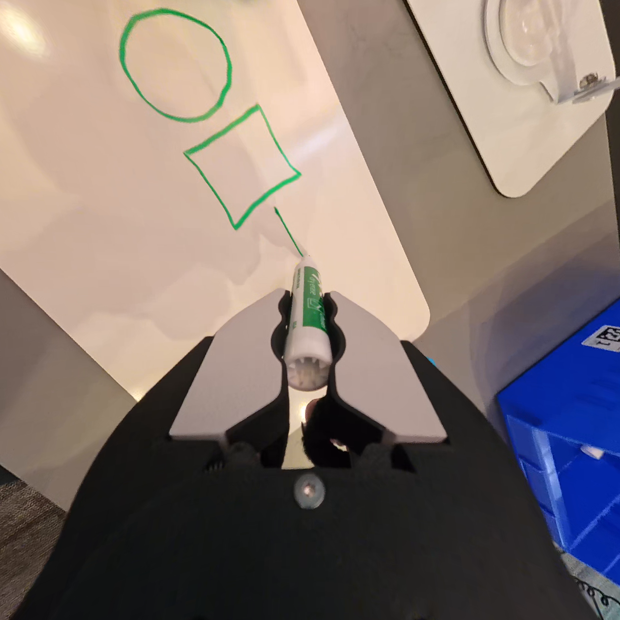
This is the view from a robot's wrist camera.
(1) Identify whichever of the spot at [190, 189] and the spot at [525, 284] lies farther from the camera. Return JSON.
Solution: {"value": "spot at [525, 284]"}
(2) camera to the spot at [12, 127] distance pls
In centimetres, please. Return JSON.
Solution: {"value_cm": 13.4}
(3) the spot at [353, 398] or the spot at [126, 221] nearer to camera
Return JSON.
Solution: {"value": "spot at [353, 398]"}
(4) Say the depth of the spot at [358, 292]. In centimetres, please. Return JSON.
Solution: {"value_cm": 21.3}
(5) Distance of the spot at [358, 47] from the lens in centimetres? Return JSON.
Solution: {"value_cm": 17.8}
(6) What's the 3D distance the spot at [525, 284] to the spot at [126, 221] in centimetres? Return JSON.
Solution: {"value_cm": 35.2}
